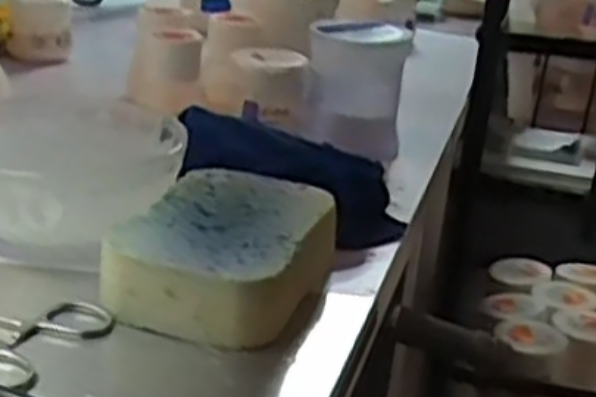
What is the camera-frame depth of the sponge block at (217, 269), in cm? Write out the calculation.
Edges: (100, 254), (334, 254)
Actual span parallel to the image plane ≈ 10.3 cm
Span in pixels = 334 - 100 = 234 px
Focal length ≈ 970 px
Depth = focal length × actual span / span in pixels = 970 × 10.3 / 234 = 42.7 cm
